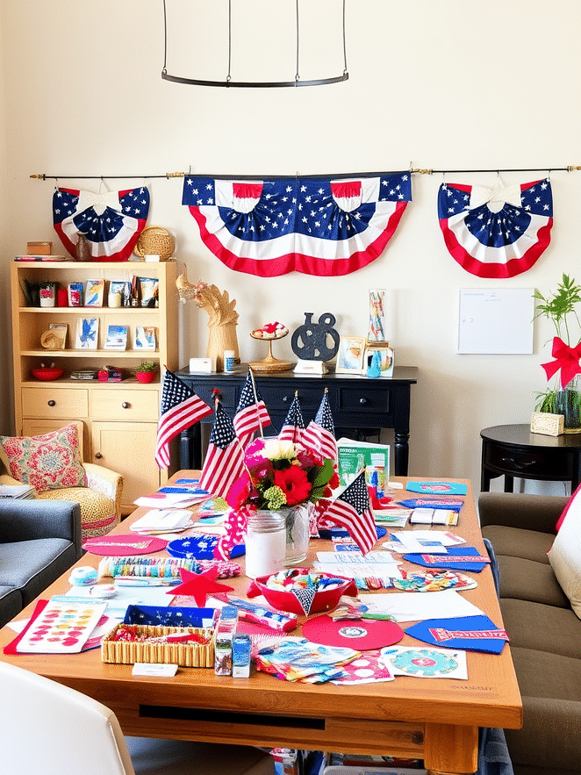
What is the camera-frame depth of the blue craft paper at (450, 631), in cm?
231.4
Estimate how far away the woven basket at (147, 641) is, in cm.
216.2
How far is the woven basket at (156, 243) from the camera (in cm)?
535.5
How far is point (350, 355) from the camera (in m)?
5.160
